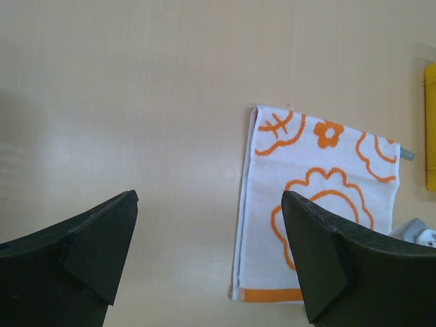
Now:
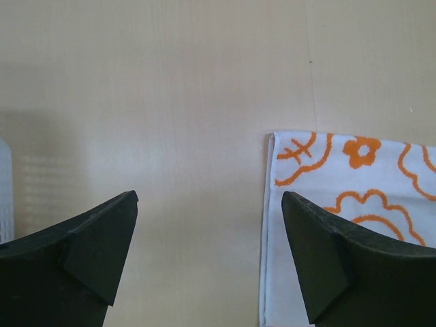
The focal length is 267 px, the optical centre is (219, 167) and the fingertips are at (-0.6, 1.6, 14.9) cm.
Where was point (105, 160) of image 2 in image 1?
[71, 159]
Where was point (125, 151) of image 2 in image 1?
[94, 151]
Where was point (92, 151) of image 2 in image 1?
[59, 145]
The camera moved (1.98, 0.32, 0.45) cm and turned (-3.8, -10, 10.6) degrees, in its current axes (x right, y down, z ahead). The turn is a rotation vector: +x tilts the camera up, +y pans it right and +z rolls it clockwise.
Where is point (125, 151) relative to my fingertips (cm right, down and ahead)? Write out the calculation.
Same point in image 1: (94, 151)
Lens distortion: small
Without the rotation = (94, 151) rotated by (3.8, 10, -10.6) degrees = (144, 153)
Disparity in x = 144 − 125 = 19 px
Pixels from centre = 144 − 219 = -75 px
Depth = (focal length × move right − pixels from centre × move ahead) ÷ disparity = (267 × 1.98 − (-75) × 0.45) ÷ 19 = (528.66 − (-33.75)) ÷ 19 = 562.41 ÷ 19 = 29.6 cm
Right of the camera ≈ -10.6 cm
Down from the camera ≈ -1.8 cm
From the fingertips = (right, down, depth) − fingertips = (-10.6, -1.8, 29.6) − (-0.6, 1.6, 14.9) = (-10.0, -3.4, 14.7) cm
Would the fingertips close on that exact spot? no
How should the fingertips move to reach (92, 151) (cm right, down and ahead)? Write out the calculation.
Same point in image 1: (59, 145)
Lens distortion: small
Without the rotation = (59, 145) rotated by (3.8, 10, -10.6) degrees = (113, 153)
Disparity in x = 113 − 92 = 21 px
Pixels from centre = 113 − 219 = -106 px
Depth = (focal length × move right − pixels from centre × move ahead) ÷ disparity = (267 × 1.98 − (-106) × 0.45) ÷ 21 = (528.66 − (-47.7)) ÷ 21 = 576.36 ÷ 21 = 27.4 cm
Right of the camera = (x − centre x) × depth ÷ focal length = (92 − 219) × 27.4 ÷ 267 = -13.0 cm
Down from the camera = (y − centre y) × depth ÷ focal length = (151 − 167) × 27.4 ÷ 267 = -1.6 cm
From the fingertips = (right, down, depth) − fingertips = (-13.0, -1.6, 27.4) − (-0.6, 1.6, 14.9) = (-12.4, -3.2, 12.5) cm
Would the fingertips close on that exact spot? no
